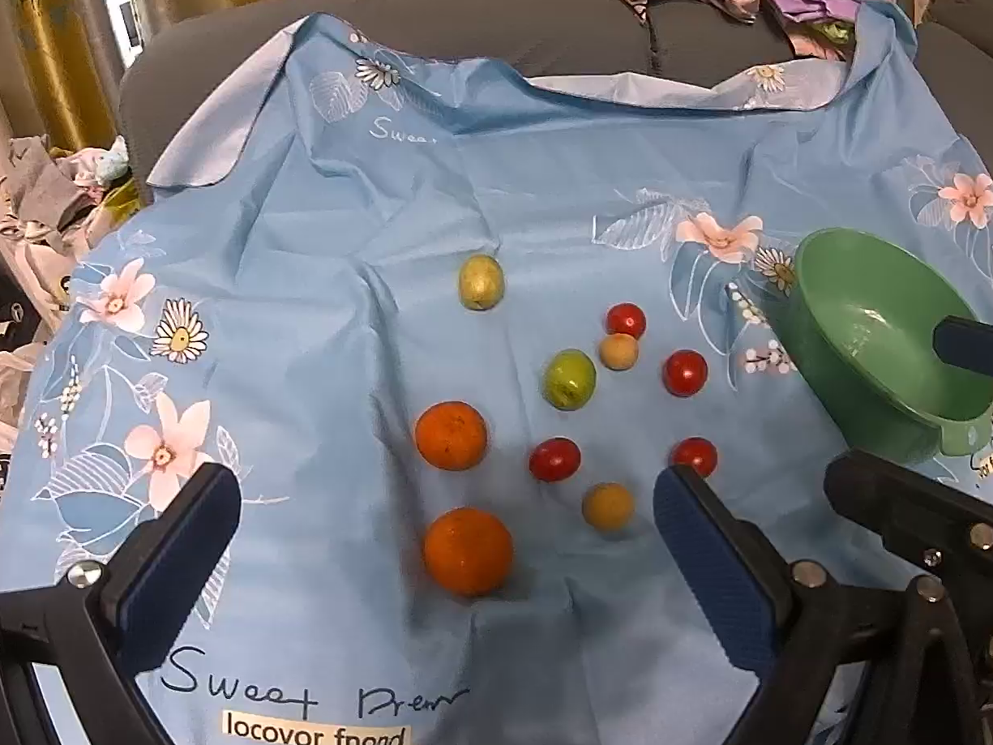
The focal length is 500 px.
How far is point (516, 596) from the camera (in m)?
0.223
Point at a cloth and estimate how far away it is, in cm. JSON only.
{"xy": [273, 325], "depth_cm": 35.9}
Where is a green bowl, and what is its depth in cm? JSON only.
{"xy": [863, 314], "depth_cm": 33.3}
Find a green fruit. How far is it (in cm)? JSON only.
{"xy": [571, 376], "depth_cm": 30.0}
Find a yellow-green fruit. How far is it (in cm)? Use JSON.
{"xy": [481, 284], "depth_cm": 36.6}
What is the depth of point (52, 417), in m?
0.311
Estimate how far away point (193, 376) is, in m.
0.334
